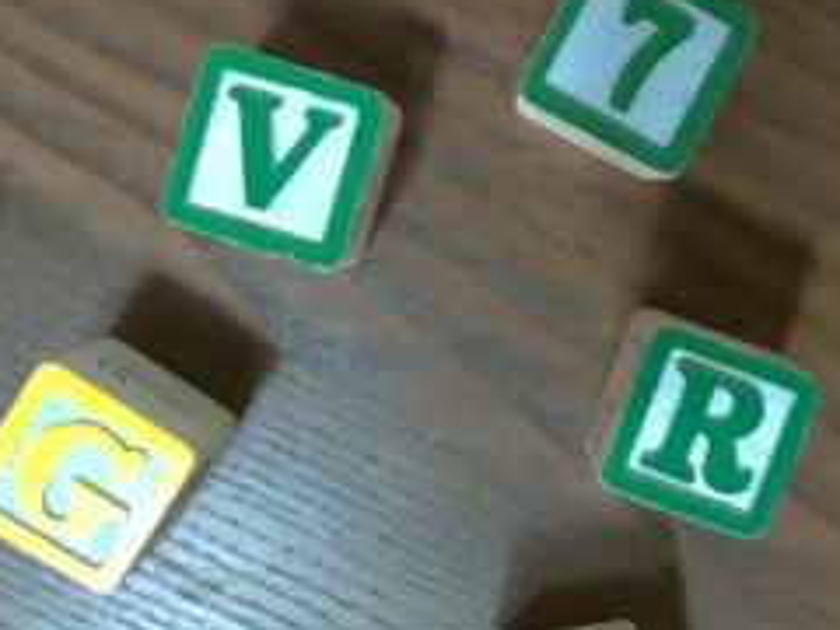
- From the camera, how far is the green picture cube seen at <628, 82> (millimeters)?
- Looks like 183 mm.
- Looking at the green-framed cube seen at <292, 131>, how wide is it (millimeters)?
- The green-framed cube seen at <292, 131>: about 32 mm.
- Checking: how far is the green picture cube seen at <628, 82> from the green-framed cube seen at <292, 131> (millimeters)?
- Straight line: 54 mm.
